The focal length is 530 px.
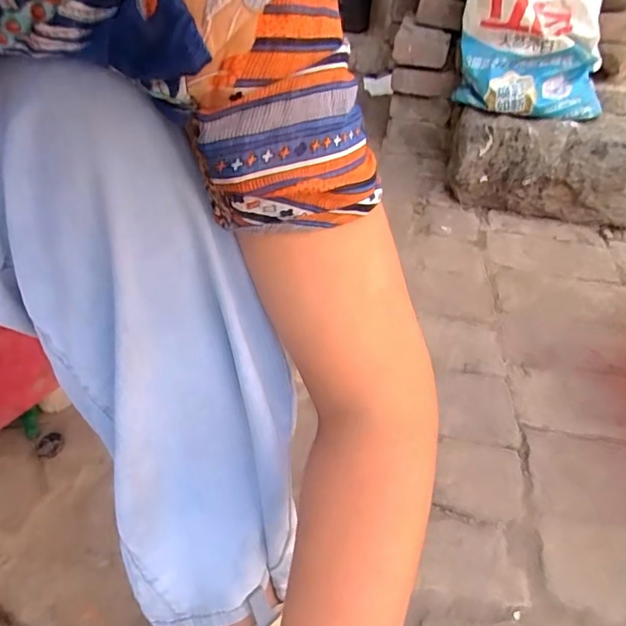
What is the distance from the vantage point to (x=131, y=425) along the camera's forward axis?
27.3 centimetres

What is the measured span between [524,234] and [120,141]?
3.333ft

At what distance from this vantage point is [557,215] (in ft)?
3.678

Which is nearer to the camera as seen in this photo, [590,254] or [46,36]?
[46,36]

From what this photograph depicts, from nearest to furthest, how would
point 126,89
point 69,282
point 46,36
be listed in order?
point 46,36 → point 126,89 → point 69,282

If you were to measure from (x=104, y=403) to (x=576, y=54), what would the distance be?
3.517 ft

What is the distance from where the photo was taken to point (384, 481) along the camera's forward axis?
26.0 centimetres

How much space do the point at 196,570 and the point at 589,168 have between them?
1024 millimetres

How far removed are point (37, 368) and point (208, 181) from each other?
0.479 metres

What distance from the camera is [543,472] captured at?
2.162 ft

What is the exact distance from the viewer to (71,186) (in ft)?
0.699

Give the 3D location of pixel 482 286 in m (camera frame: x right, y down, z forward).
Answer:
(0.304, -0.047, 0.966)

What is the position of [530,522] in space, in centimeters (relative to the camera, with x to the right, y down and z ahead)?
(24.8, 23.9, 60.6)

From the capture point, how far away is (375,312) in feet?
0.891

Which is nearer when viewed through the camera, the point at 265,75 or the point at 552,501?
the point at 265,75

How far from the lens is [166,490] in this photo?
315 millimetres

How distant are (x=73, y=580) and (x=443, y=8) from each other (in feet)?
4.047

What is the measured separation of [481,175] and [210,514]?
3.067ft

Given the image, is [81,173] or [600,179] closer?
[81,173]

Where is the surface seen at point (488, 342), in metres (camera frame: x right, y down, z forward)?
(0.274, 0.047, 0.838)

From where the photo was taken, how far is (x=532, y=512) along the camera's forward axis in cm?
61.7

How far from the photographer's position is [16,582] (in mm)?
523

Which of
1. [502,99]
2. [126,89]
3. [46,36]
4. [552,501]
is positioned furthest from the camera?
[502,99]
